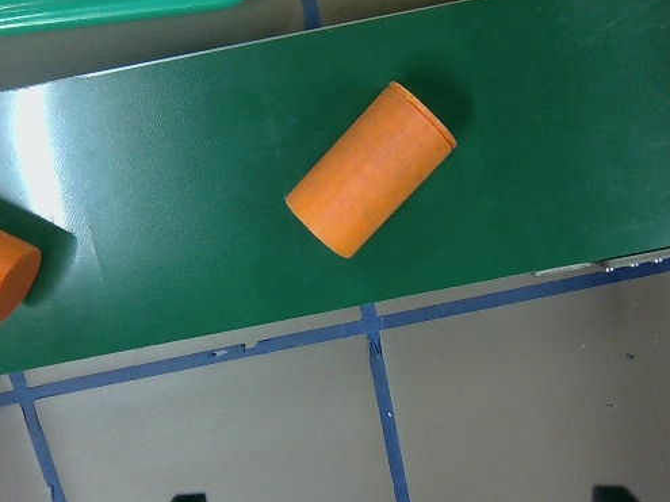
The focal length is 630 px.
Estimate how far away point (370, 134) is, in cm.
31.2
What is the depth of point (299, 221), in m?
0.34
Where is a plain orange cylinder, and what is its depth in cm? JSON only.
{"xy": [393, 148], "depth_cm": 31.0}
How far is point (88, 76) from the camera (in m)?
0.32
